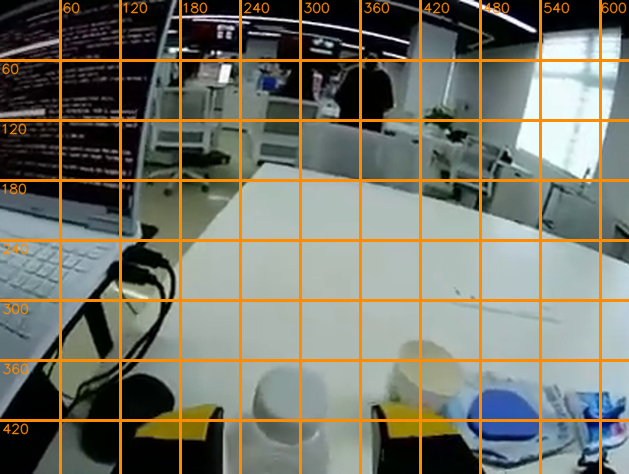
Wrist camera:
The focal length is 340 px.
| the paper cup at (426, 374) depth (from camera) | 0.27 meters |
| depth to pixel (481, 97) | 4.99 meters |
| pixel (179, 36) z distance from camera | 3.11 meters |
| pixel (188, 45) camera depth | 2.92 meters |
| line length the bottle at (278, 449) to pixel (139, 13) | 0.33 meters |
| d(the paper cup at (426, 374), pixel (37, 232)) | 0.38 meters |
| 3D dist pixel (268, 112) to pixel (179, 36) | 2.05 meters |
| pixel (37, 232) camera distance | 0.23 meters |
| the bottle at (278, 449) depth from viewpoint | 0.12 meters |
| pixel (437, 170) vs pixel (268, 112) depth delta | 1.13 meters |
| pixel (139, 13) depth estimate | 0.21 meters |
